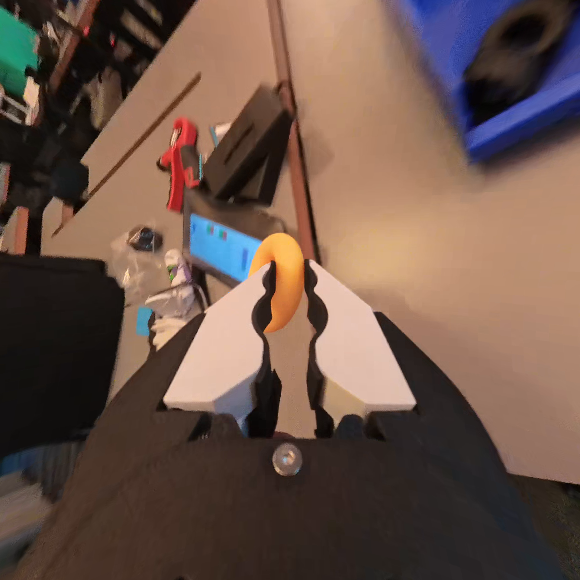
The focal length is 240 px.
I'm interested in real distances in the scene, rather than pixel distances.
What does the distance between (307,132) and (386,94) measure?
0.332ft

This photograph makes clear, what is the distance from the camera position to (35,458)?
3505 millimetres

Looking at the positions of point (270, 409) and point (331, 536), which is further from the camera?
point (270, 409)

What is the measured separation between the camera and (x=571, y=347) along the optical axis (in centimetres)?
17.9

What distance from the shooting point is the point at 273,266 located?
12.7cm

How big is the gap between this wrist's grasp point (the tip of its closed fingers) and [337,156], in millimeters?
218

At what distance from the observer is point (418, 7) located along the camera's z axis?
260 mm

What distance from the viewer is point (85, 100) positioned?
1.795 metres

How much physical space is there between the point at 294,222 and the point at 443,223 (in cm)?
15.2

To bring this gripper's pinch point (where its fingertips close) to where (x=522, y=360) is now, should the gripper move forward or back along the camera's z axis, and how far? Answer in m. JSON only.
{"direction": "forward", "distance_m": 0.041}

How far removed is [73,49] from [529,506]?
2.417 meters

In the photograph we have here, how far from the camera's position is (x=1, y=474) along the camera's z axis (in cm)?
401.1

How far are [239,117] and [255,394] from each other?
0.321 metres

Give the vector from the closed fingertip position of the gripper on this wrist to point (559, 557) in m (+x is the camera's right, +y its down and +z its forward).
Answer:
(0.280, 0.293, 0.101)

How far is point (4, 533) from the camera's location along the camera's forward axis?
251.3 cm

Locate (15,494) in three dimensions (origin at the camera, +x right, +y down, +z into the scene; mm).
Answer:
(-3560, 2658, 3160)

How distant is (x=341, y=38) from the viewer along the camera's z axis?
1.016 ft

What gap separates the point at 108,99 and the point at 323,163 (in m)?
2.378

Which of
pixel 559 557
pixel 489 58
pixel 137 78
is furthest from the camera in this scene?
pixel 137 78

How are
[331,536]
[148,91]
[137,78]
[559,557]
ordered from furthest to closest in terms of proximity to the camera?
1. [137,78]
2. [148,91]
3. [559,557]
4. [331,536]

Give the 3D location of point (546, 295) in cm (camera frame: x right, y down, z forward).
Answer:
(19.9, 0.4, 18.9)

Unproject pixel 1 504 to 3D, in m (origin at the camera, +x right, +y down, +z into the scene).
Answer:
(-3.514, 2.620, 2.966)

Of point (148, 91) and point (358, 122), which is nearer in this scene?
point (358, 122)

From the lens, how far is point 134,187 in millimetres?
548

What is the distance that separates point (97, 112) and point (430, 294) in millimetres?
2576

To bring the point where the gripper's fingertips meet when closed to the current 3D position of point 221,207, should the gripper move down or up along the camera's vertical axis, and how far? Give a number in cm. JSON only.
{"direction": "up", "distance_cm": 8.7}

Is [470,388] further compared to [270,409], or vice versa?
[270,409]
